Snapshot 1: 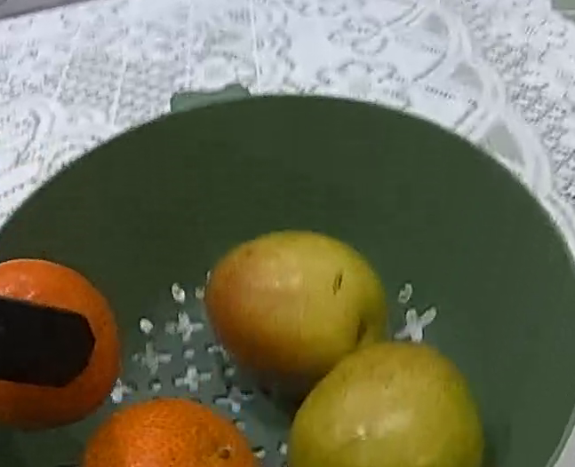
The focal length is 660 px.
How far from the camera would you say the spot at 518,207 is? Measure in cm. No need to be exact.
22
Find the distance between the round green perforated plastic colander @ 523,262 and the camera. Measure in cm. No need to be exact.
21
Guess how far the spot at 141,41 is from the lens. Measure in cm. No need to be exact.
49
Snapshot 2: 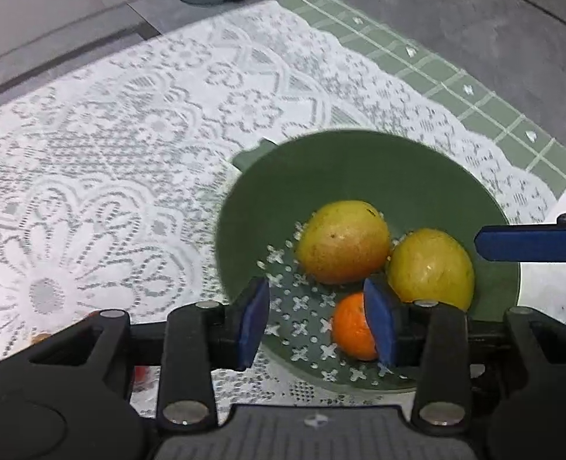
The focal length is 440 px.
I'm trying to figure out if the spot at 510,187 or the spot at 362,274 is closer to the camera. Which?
spot at 362,274
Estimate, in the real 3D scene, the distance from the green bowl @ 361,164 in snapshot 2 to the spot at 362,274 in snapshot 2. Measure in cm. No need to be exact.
9
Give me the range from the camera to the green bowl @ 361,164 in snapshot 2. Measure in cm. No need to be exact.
33
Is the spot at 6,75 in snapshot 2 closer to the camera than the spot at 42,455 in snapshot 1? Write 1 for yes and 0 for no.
0
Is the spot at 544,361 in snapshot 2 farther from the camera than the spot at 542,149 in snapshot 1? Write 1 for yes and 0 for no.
0
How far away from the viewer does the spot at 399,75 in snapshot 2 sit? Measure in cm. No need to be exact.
50
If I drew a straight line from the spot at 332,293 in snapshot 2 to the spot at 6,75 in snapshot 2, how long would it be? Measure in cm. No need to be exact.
137
